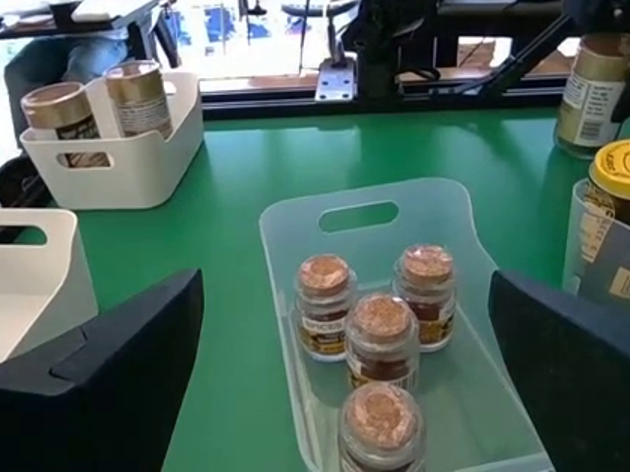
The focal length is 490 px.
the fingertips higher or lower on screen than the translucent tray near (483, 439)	higher
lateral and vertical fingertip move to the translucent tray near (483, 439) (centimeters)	9.6 right, 15.5 down
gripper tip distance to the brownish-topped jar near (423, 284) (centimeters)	19.1
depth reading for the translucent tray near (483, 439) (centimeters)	26.4
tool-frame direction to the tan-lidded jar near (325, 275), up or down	down
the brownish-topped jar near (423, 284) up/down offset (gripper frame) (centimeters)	8.5 down
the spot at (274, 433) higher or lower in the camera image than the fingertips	lower
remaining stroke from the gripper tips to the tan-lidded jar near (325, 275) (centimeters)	15.8
